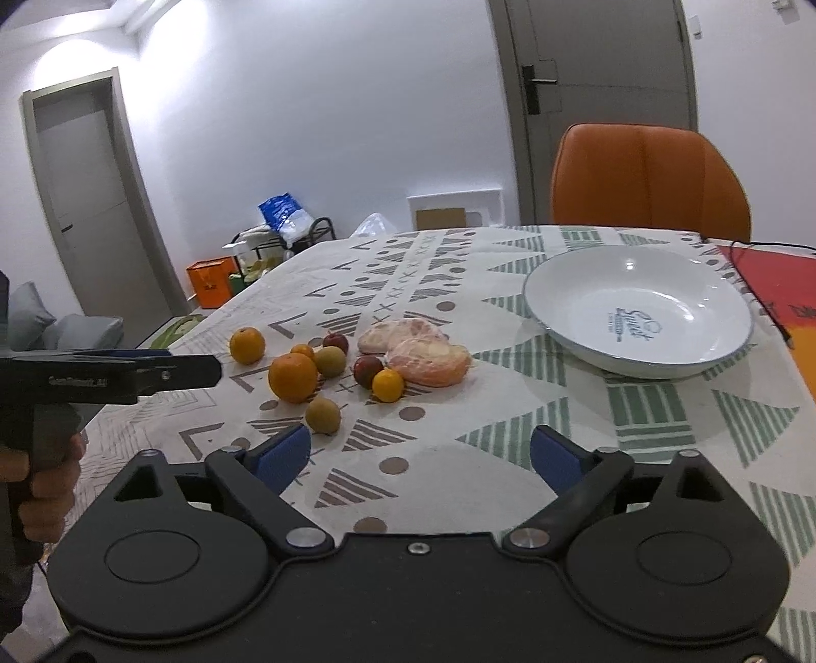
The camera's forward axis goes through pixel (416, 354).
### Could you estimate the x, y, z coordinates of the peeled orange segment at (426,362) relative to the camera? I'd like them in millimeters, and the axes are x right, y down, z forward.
[6, 19, 283]

